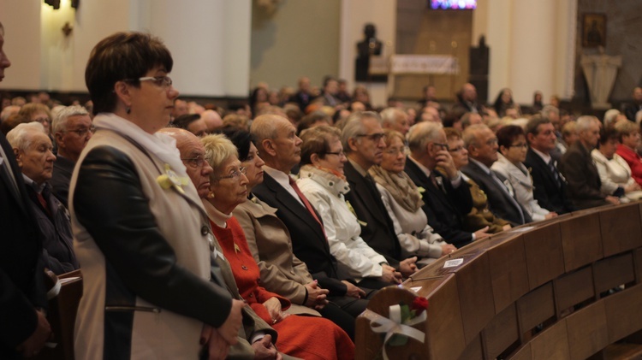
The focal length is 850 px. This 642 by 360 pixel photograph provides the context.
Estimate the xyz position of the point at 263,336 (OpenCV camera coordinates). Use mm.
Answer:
(-206, 557, 3037)

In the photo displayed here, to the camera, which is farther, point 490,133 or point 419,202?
point 490,133

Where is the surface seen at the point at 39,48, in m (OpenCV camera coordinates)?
(-3.66, -1.72, 11.12)

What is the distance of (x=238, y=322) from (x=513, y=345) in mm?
2106

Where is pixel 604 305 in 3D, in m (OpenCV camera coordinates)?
(1.65, 0.73, 4.96)

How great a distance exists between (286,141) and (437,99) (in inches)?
601

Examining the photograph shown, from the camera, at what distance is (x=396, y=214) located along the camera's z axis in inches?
216

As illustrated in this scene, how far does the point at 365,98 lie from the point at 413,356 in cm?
1180

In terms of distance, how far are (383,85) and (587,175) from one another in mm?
11158

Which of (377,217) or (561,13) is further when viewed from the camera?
(561,13)

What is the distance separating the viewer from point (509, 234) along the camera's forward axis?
14.0ft

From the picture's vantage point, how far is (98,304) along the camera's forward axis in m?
2.39

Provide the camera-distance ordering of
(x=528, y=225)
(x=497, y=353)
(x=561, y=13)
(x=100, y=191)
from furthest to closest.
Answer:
(x=561, y=13) → (x=528, y=225) → (x=497, y=353) → (x=100, y=191)

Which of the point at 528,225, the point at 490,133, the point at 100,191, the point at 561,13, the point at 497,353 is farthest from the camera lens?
the point at 561,13

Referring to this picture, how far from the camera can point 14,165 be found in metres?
2.66

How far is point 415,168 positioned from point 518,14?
11.8m

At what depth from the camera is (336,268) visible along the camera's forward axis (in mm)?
4645

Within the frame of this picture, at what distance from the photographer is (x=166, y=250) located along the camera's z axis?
7.70ft

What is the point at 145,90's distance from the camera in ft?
8.09

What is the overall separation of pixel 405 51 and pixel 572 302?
661 inches

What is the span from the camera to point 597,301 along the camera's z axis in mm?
4910

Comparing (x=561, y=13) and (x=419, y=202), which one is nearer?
(x=419, y=202)

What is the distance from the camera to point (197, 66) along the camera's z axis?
416 inches
